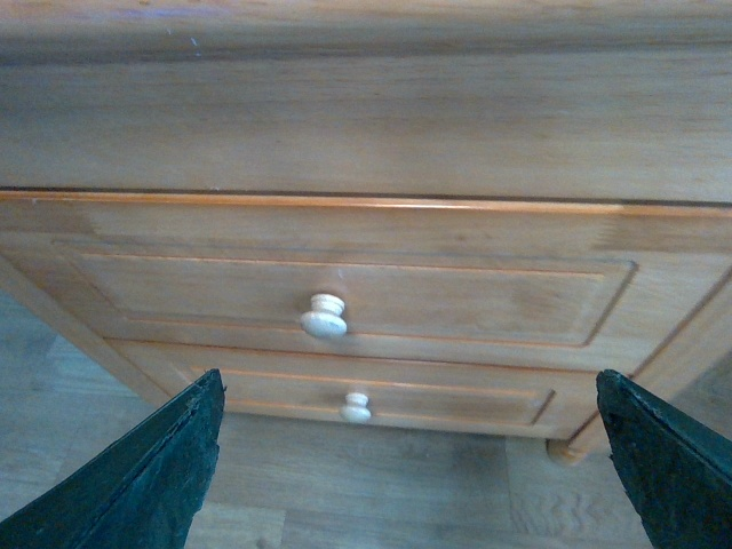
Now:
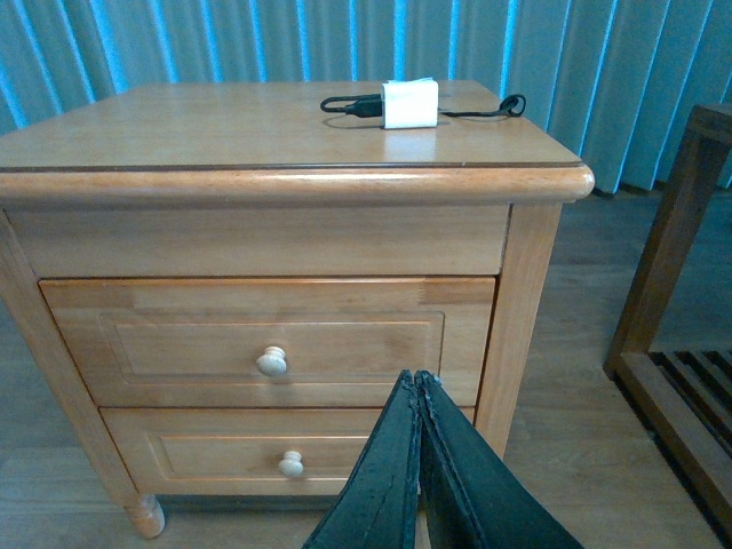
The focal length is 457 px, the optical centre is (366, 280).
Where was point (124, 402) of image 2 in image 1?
[132, 335]
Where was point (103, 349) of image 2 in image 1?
[78, 281]
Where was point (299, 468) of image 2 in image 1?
[365, 415]
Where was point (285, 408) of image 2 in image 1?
[346, 356]
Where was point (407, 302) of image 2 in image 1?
[572, 245]
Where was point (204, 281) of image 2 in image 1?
[196, 199]
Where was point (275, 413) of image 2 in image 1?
[332, 360]
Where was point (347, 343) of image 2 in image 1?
[446, 295]
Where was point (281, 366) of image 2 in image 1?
[338, 328]
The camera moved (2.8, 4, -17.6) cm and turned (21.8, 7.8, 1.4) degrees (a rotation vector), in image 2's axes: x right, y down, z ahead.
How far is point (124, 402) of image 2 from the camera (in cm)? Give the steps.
Match in image 1: (132, 335)
Lens distortion: small
Corrected for the turn = (132, 335) rotated by (-21.8, -7.8, -1.4) degrees = (9, 554)
Disparity in y = 554 - 402 = 152 px
Pixels from centre = 554 - 280 = 274 px
Depth = (focal length × move down - pixels from centre × move ahead) / disparity = (457 × 4 - 274 × (-17.6)) / 152 = (1828 - (-4822.4)) / 152 = 6650.4 / 152 = 43.8 cm
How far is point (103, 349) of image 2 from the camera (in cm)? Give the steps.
Match in image 1: (78, 281)
Lens distortion: small
Corrected for the turn = (78, 281) rotated by (-21.8, -7.8, -1.4) degrees = (-47, 485)
Disparity in x = -47 - 103 = -150 px
Pixels from centre = -47 - 366 = -413 px
Depth = (focal length × move right - pixels from centre × move ahead) / disparity = (457 × 2.8 - (-413) × (-17.6)) / (-150) = (1279.6 - 7268.8) / (-150) = -5989.2 / (-150) = 39.9 cm
